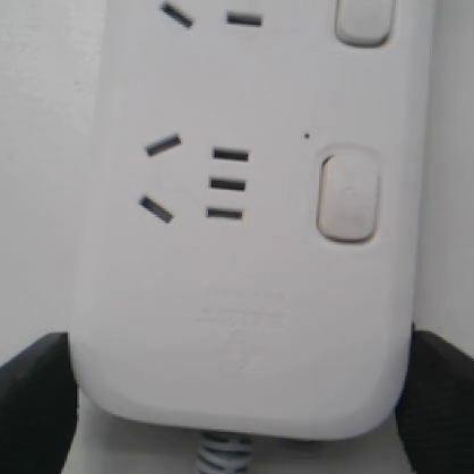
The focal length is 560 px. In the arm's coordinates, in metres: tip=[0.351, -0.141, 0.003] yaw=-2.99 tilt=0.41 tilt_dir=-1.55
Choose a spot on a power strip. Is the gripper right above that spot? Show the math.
Power strip: pixel (244, 289)
Spot straight below the gripper: (242, 395)
Error right in the image ≈ -0.001 m
Error up in the image ≈ 0.022 m
Image right, in the arm's axes = (cos(yaw), sin(yaw)) = (cos(-2.99), sin(-2.99)) = (-0.989, -0.151)
Image up, in the arm's axes = (-sin(yaw), cos(yaw)) = (0.151, -0.989)
Move = error right × image right + error up × image up = -0.001 × (-0.989, -0.151) + 0.022 × (0.151, -0.989) = (0.004, -0.022) m
Target = tip + move = (0.351, -0.141) + (0.004, -0.022) = (0.355, -0.163) m
Length of the move = √(0.004² + (-0.022)²) = 0.022 m
Lined up (within 0.02 m)? 0.022 ≥ 0.02, so no
